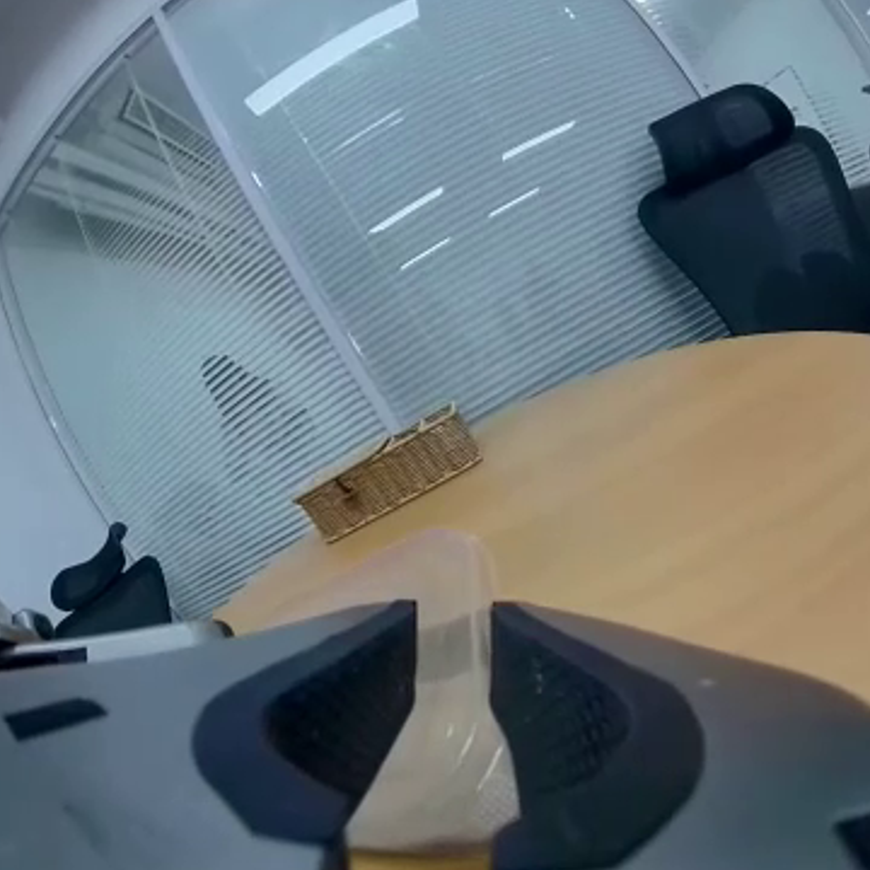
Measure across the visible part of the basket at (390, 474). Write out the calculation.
Physical size ≈ 31.4 cm
Edges: (312, 518), (471, 430)
Size in pixels = √((471 - 312)² + (518 - 430)²) = 182 px
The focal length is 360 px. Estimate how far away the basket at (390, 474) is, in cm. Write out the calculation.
Distance from the camera = focal length · physical size / size in pixels = 360 · 31.4 / 182 = 62.1 cm
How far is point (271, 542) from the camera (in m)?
0.977
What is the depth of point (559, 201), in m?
0.761
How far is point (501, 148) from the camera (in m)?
0.737
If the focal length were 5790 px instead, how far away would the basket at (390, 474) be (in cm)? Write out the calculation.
Distance from the camera = focal length · physical size / size in pixels = 5790 · 31.4 / 182 = 998.9 cm
